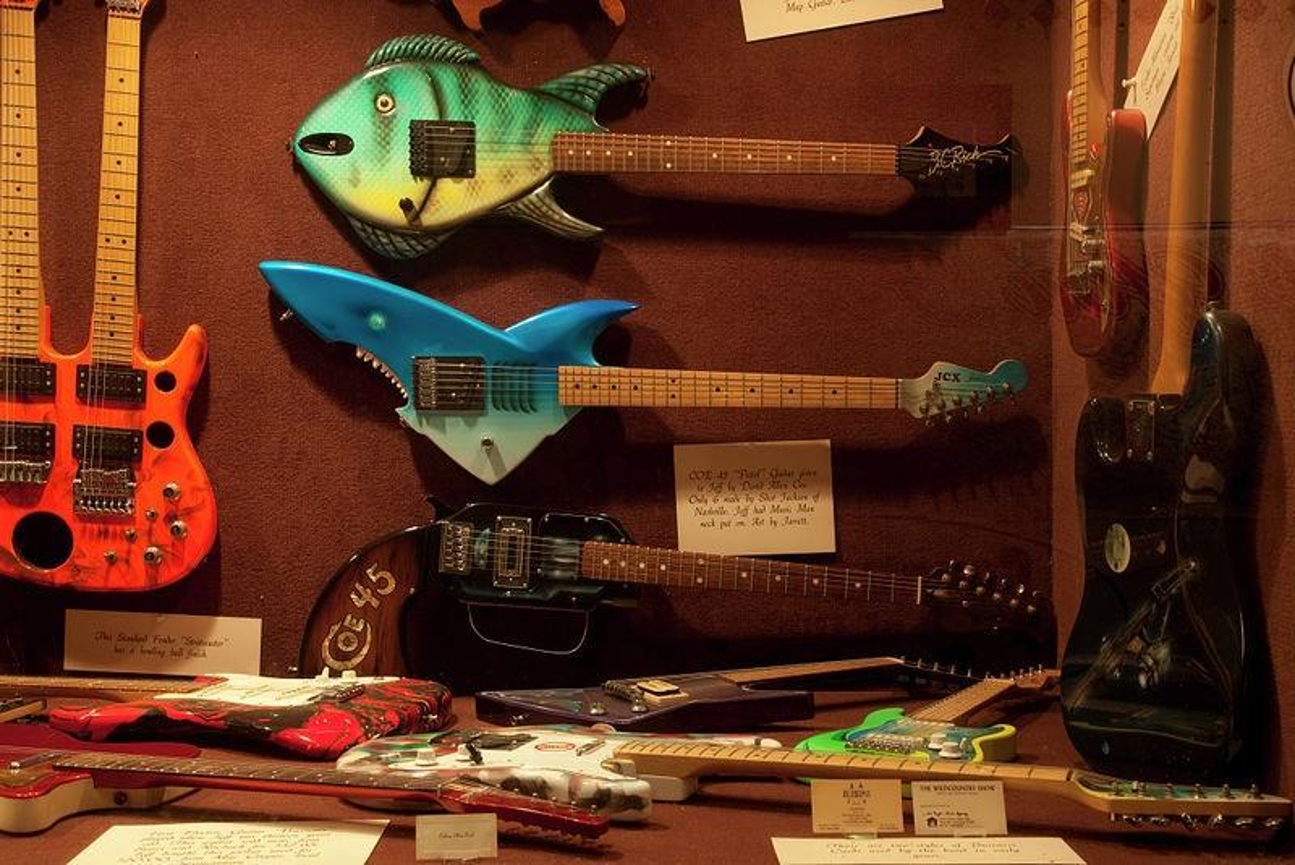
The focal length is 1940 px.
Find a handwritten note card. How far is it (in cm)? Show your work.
Position in the image: (161, 643)
Opposite edges: (63, 639), (259, 647)
Span in the image = sqrt((259 - 63)**2 + (647 - 639)**2) = 196 px
Physical span ~ 27.2 cm
Distance = focal length * physical span / span in the image = 1940 * 27.2 / 196 = 269.2 cm
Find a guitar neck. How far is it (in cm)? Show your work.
Position in the image: (332, 788)
Opposite edges: (60, 758), (604, 822)
Span in the image = sqrt((604 - 60)**2 + (822 - 758)**2) = 548 px
Physical span ~ 59.5 cm
Distance = focal length * physical span / span in the image = 1940 * 59.5 / 548 = 210.6 cm
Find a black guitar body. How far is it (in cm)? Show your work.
Position in the image: (1166, 569)
Opposite edges: (1143, 776), (1205, 313)
Span in the image = sqrt((1205 - 1143)**2 + (776 - 313)**2) = 467 px
Physical span ~ 52.3 cm
Distance = focal length * physical span / span in the image = 1940 * 52.3 / 467 = 217.3 cm
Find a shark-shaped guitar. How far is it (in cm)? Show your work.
Position in the image: (559, 371)
Opposite edges: (267, 281), (1019, 391)
Span in the image = sqrt((1019 - 267)**2 + (391 - 281)**2) = 760 px
Physical span ~ 102.0 cm
Distance = focal length * physical span / span in the image = 1940 * 102.0 / 760 = 260.4 cm
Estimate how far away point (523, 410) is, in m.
2.60
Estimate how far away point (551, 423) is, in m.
2.61
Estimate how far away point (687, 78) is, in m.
2.69
